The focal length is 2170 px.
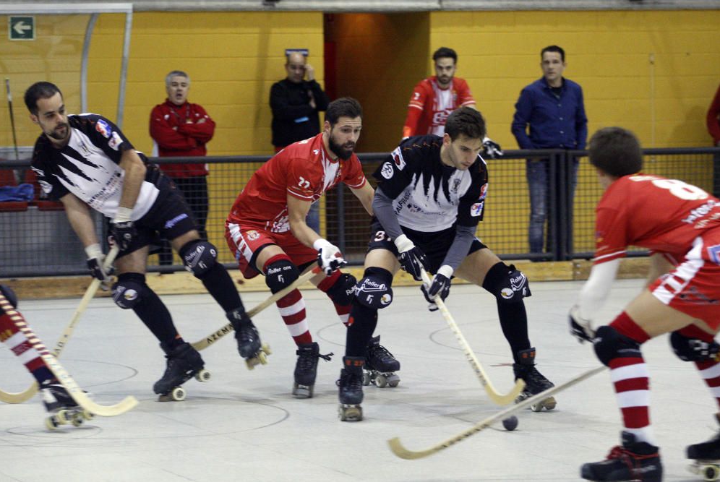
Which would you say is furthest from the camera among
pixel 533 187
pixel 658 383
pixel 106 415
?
pixel 533 187

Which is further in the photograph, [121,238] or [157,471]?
[121,238]

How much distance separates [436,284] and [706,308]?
2273 millimetres

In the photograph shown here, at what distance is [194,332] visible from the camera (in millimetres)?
13281

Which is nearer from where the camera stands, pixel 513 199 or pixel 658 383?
pixel 658 383

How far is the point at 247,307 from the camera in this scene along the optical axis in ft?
50.0

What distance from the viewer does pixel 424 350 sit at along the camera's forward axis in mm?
12164

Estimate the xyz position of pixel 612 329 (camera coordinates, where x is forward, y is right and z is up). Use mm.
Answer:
(7070, 823, -290)

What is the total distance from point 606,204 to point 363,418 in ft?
7.66

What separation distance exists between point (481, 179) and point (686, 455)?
2402 millimetres

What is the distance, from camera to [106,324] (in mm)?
13969

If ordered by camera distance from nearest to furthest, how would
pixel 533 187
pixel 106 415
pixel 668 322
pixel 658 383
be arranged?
pixel 668 322 < pixel 106 415 < pixel 658 383 < pixel 533 187

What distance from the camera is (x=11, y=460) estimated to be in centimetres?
793

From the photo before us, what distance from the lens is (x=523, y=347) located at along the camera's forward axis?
375 inches

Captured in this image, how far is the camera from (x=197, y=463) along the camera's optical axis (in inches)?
307

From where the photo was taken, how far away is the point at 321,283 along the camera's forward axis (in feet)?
34.4

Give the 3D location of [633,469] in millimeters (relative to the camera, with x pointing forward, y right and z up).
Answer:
(6883, 868, -725)

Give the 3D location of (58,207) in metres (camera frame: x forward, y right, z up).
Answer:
(15.82, -2.20, 0.25)

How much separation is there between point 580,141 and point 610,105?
2.67m

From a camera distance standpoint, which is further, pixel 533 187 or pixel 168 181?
pixel 533 187

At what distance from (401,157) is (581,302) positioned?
2.45 m

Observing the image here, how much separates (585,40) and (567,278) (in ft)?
10.4

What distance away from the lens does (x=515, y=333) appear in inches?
375
